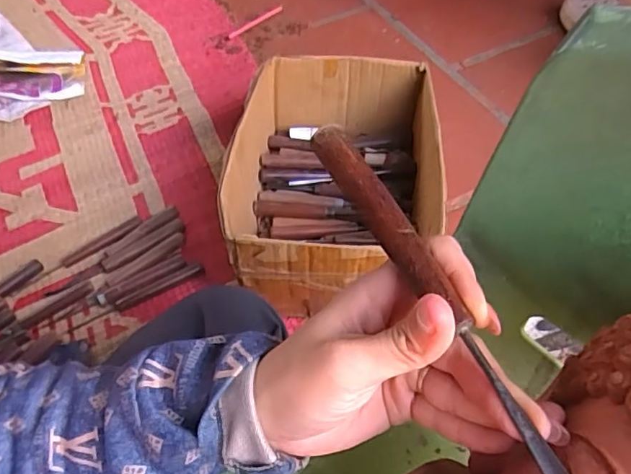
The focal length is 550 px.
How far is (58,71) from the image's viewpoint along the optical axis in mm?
981

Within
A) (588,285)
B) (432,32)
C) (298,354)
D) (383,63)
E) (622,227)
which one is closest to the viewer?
(298,354)

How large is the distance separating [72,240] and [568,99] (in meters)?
0.69

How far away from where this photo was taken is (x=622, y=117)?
23.7 centimetres

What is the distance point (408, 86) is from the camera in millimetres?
765

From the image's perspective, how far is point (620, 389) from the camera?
0.597ft

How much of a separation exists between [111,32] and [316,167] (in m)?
0.58

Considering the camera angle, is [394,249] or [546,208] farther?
[546,208]

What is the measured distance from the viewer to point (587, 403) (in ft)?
0.65

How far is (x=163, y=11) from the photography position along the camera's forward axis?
3.652 ft

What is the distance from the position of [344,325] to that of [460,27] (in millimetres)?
1063

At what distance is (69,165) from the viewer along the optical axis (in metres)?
0.85

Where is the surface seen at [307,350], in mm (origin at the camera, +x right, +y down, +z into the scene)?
(-3, 48, 226)

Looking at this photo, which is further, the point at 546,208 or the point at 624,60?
the point at 546,208

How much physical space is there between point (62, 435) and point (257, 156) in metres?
0.54

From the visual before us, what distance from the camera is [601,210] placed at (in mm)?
262

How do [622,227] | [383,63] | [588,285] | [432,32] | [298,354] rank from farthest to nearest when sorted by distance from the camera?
1. [432,32]
2. [383,63]
3. [588,285]
4. [622,227]
5. [298,354]

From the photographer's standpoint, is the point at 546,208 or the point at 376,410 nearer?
the point at 376,410

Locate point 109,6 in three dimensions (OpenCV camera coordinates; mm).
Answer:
(-412, -457, 1114)

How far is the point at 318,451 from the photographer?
0.25 m

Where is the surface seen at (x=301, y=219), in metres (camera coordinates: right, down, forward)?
(-0.020, -0.021, 0.737)

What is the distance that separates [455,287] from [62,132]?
2.777ft

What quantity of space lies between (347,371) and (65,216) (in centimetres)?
69.7
